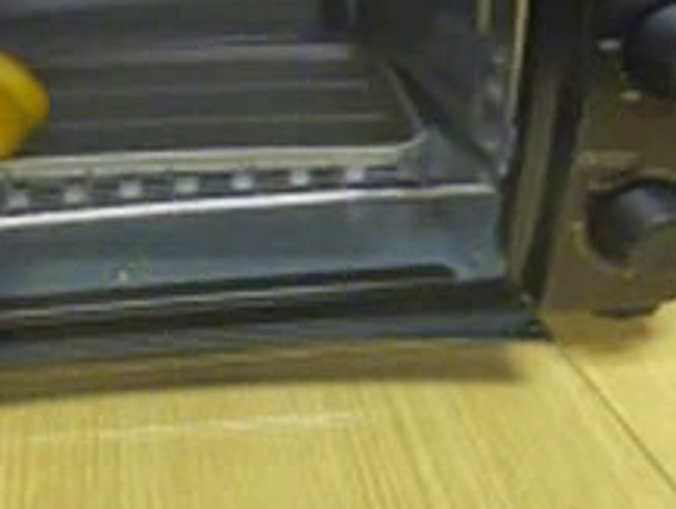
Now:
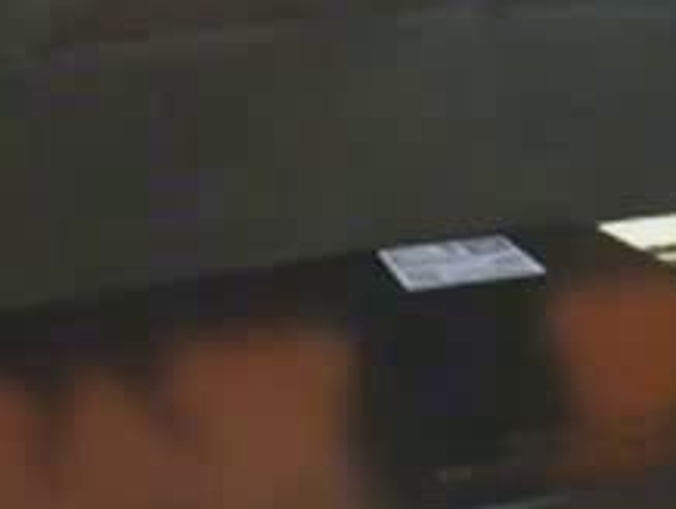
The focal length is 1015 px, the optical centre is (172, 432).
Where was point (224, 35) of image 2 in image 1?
out of view
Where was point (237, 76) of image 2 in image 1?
out of view
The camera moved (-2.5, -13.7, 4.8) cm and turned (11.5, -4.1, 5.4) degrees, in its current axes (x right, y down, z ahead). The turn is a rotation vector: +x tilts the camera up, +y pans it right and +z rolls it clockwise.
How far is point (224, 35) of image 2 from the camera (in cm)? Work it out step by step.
Match in image 1: out of view, so can't triangulate
Depth by eye: about 68.4 cm
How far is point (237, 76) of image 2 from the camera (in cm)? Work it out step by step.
Match in image 1: out of view, so can't triangulate
Depth by eye: about 70.1 cm
